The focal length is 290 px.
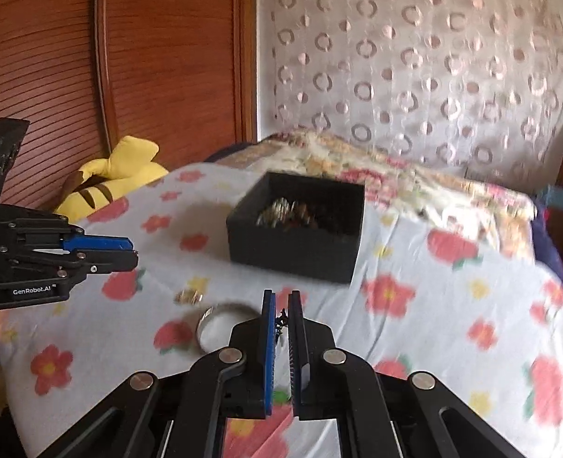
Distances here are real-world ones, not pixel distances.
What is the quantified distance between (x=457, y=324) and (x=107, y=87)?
1016 millimetres

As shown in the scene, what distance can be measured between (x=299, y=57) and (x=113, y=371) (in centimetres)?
228.0

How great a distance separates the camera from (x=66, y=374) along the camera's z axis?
17.0cm

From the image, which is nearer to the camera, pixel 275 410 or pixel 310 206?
pixel 275 410

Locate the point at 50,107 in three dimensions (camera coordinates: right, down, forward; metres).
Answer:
(-0.684, -0.360, 0.579)

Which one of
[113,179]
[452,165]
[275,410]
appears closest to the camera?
[275,410]

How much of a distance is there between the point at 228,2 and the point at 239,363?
4.677ft

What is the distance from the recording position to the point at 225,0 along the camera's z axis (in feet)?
3.147

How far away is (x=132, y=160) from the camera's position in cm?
67.8

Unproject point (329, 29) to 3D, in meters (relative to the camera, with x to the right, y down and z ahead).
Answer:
(0.350, -1.457, 1.695)

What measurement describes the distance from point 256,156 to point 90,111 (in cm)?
71.4

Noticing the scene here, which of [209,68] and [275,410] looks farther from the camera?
[209,68]

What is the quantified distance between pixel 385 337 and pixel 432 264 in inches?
4.98

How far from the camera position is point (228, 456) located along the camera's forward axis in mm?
140

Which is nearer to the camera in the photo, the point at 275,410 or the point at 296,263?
the point at 275,410

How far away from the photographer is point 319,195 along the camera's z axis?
36.0 cm

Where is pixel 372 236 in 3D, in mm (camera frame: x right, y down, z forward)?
(115, 9, 346)

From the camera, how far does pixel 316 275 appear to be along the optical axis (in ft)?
0.904

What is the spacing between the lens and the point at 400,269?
293mm

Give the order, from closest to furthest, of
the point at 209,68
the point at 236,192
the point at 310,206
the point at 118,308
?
1. the point at 118,308
2. the point at 310,206
3. the point at 236,192
4. the point at 209,68

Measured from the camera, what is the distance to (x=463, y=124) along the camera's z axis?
62.38 inches

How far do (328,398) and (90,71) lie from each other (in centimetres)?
101.1

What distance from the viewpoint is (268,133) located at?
2406 mm
